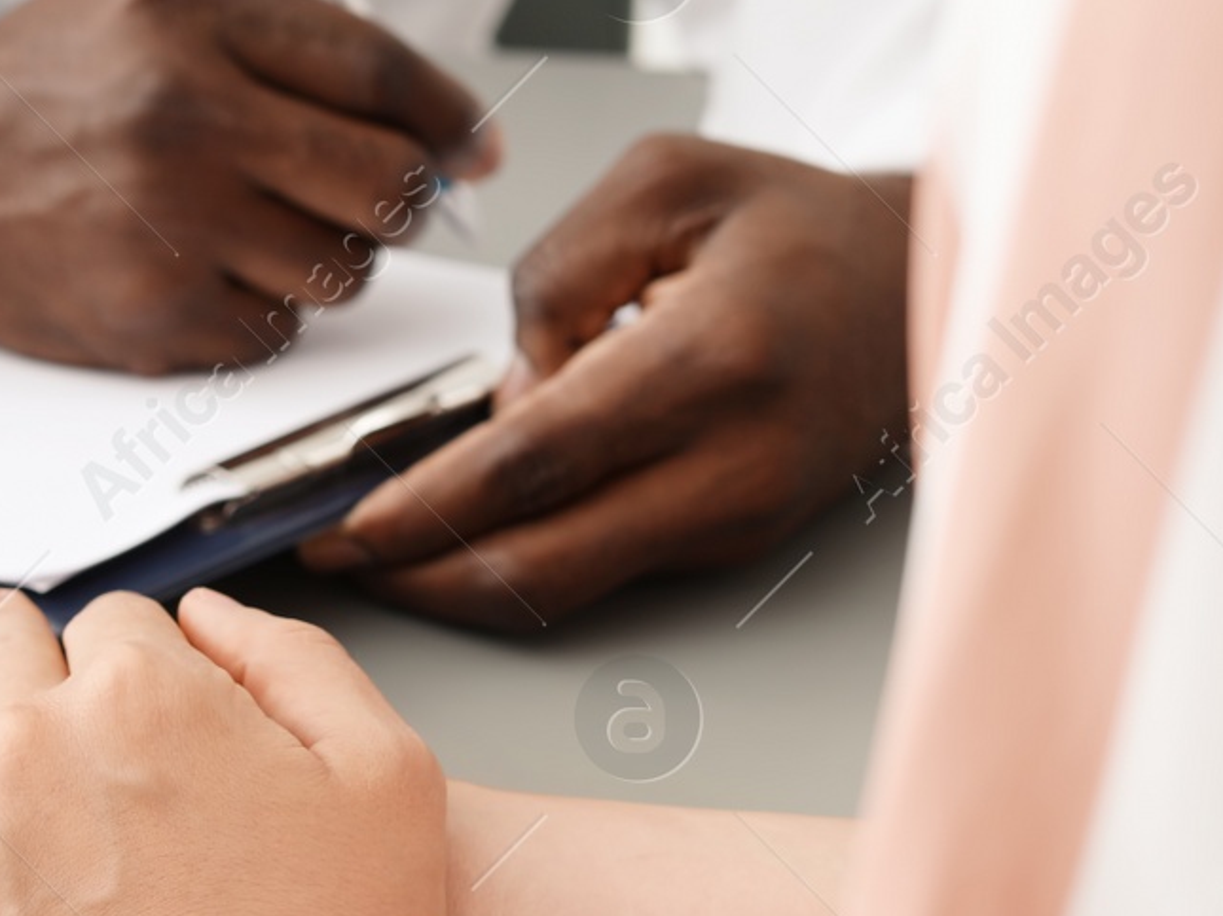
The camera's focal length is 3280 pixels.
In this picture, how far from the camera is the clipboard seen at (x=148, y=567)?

581 millimeters

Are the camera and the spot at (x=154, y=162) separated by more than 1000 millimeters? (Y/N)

N

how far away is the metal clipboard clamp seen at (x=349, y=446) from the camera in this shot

618 millimeters

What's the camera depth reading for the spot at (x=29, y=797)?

495 millimeters

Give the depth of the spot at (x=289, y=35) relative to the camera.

677 millimeters

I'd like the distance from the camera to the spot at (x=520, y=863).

521 millimeters

